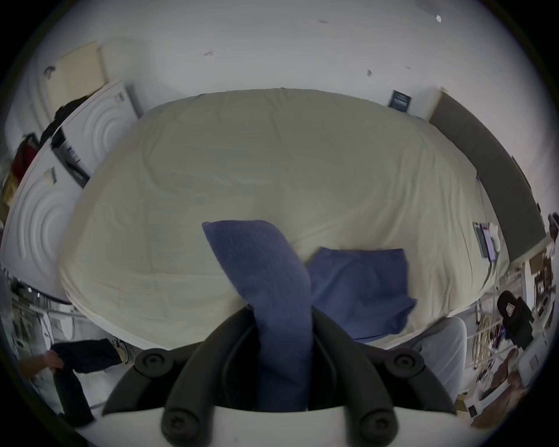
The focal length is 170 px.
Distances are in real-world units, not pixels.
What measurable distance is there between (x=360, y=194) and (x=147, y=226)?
491 millimetres

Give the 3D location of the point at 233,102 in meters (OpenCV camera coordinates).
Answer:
(-0.206, -0.548, 0.600)

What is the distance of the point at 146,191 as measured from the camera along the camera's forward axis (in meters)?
0.343

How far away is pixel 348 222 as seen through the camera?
30.8 centimetres

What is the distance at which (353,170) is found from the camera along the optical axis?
38.1cm

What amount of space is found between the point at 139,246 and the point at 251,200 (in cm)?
27.5

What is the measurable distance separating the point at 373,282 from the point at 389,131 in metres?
0.645

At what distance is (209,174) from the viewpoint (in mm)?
364

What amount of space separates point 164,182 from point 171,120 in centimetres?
44.2

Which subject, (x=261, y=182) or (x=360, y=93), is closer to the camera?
(x=261, y=182)

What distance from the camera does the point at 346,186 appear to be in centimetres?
35.3

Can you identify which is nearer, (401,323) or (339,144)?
(401,323)

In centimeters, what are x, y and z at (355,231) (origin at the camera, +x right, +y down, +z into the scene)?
(14.7, 1.5, 29.9)

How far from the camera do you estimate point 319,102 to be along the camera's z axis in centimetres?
62.6

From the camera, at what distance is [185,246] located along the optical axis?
0.279 m

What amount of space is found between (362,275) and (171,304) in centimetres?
33.2

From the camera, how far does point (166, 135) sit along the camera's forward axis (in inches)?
18.68

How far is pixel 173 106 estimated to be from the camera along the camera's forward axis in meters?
0.652

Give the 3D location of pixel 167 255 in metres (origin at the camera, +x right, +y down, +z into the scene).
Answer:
(-0.216, 0.061, 0.269)

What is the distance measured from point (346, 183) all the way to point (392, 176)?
16.6 cm

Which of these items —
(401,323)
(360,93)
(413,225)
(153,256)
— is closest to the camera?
(401,323)

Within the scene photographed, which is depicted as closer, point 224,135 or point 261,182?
point 261,182

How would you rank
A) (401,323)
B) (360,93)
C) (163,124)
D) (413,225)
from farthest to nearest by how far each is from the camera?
(360,93), (163,124), (413,225), (401,323)
